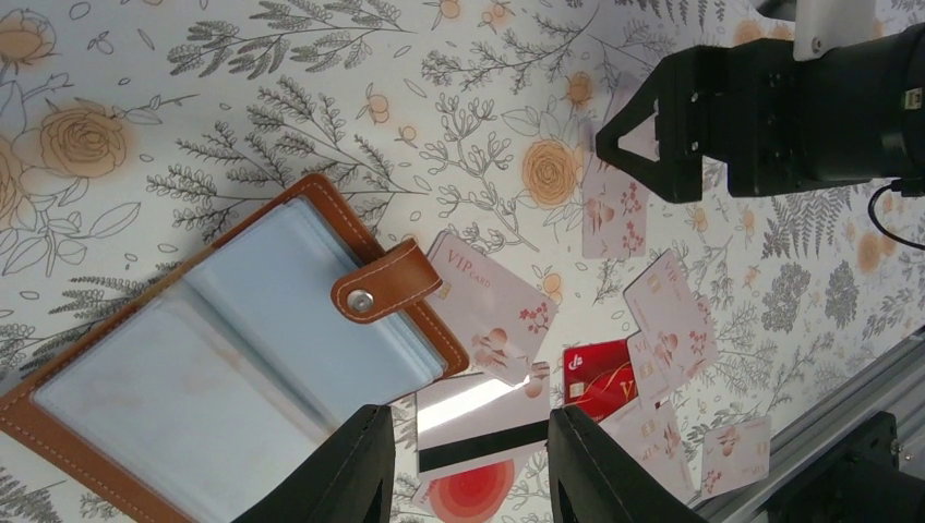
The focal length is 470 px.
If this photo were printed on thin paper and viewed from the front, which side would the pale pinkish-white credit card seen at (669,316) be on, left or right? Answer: right
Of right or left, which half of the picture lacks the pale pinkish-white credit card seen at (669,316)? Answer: left
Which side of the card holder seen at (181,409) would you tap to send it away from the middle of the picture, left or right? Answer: right
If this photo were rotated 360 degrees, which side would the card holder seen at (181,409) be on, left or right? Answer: left
